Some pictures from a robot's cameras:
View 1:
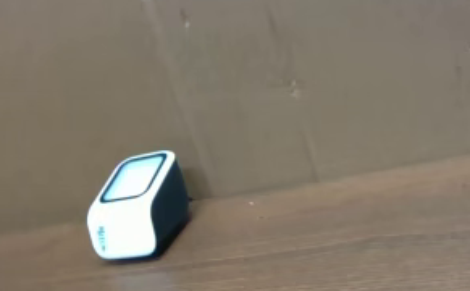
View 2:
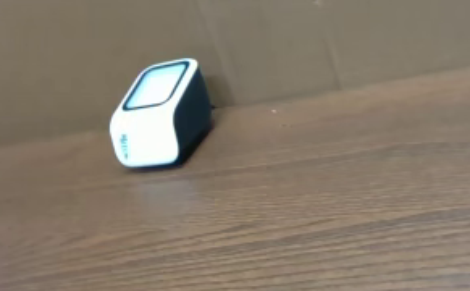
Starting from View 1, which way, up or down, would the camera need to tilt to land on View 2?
down
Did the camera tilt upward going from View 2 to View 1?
yes
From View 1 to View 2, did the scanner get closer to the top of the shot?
yes
